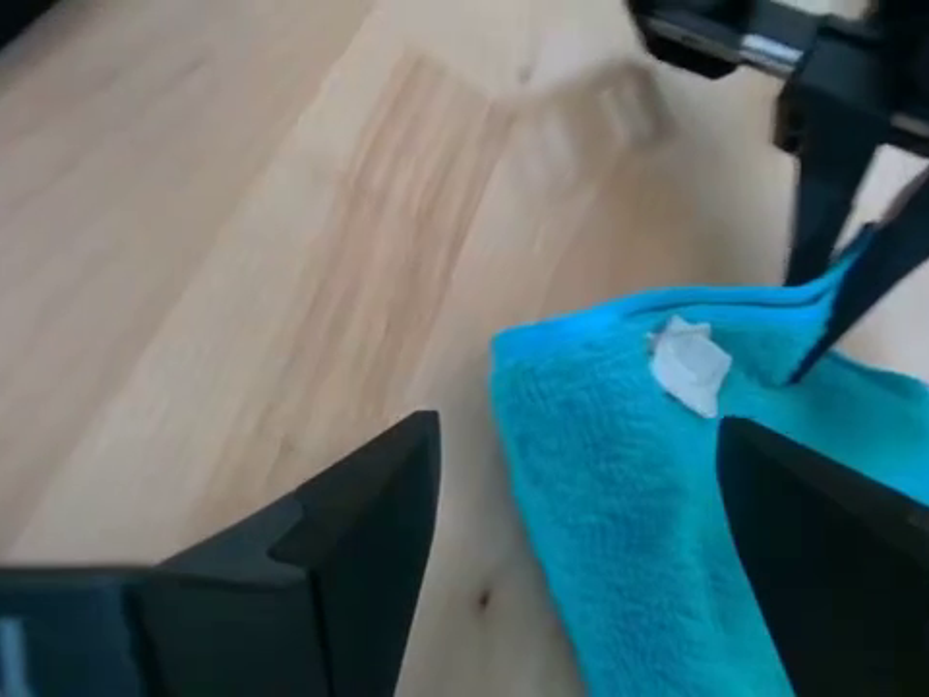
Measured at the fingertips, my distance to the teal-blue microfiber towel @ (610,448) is 3.5 centimetres.
